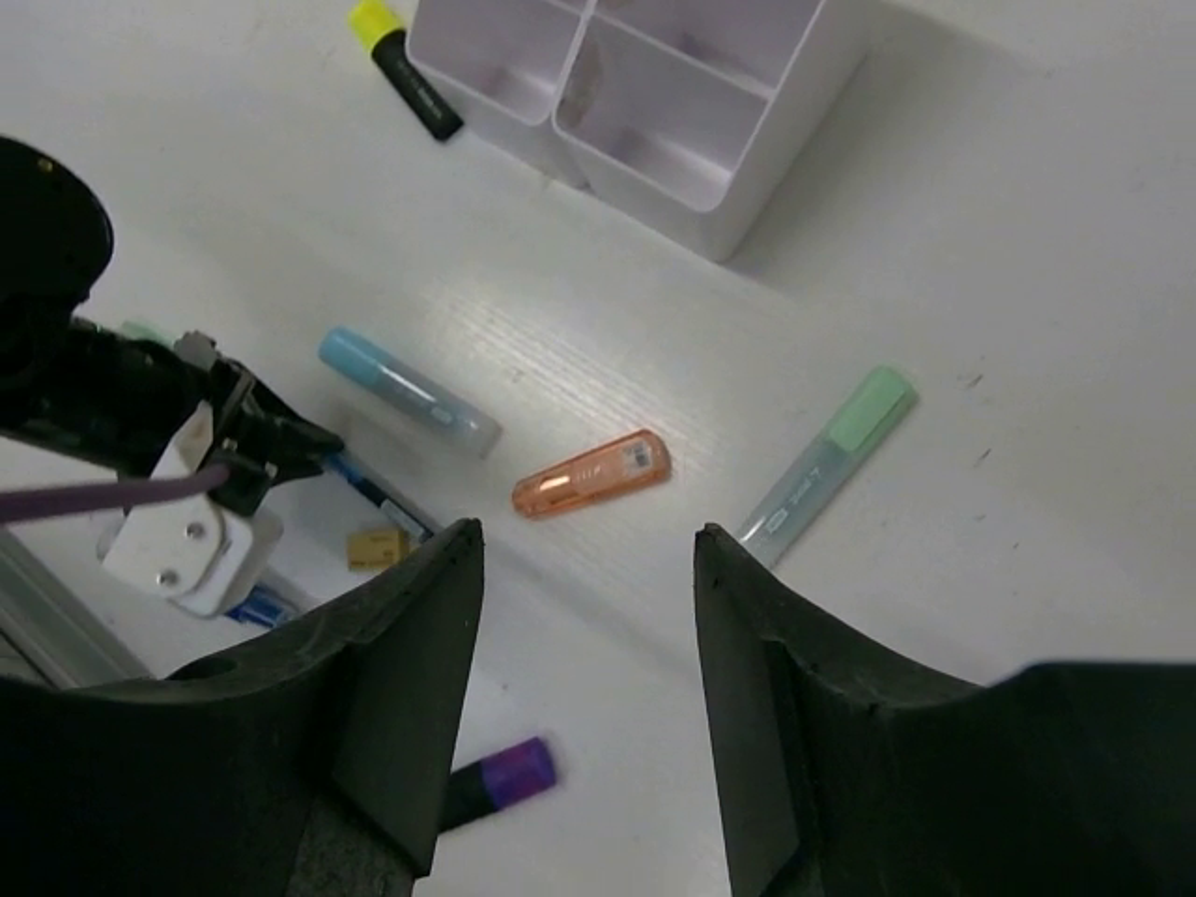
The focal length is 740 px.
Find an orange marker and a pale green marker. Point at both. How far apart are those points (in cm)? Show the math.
Orange marker: pixel (632, 462), depth: about 37.4 cm
Pale green marker: pixel (879, 406), depth: about 34.9 cm
Gap in the image plane: about 12.0 cm
Depth gap = 37.4 - 34.9 = 2.5 cm
Total distance = sqrt(gap in the image plane^2 + depth gap^2) = sqrt(12.0^2 + 2.5^2) = 12.3 cm
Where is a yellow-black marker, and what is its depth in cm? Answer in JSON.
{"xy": [380, 28], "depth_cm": 44.2}
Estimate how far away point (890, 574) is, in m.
0.349
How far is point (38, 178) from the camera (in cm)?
23.4
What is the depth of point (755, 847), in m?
0.084
